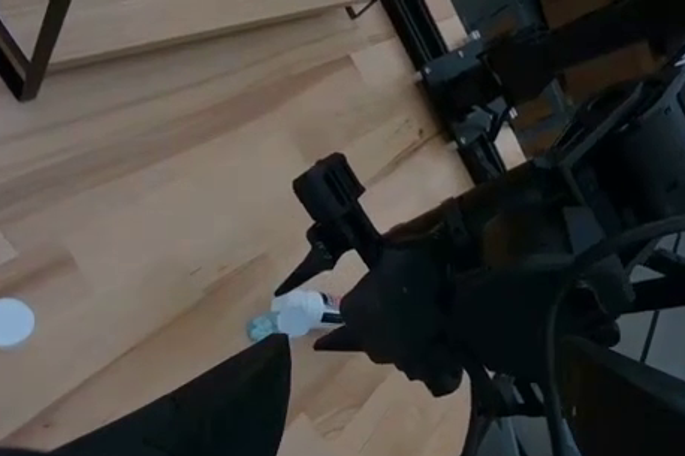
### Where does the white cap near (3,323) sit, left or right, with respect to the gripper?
Left

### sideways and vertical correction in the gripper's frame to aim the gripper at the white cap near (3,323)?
Left: 215 mm / down: 58 mm

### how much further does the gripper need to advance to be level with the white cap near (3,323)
About 136 mm

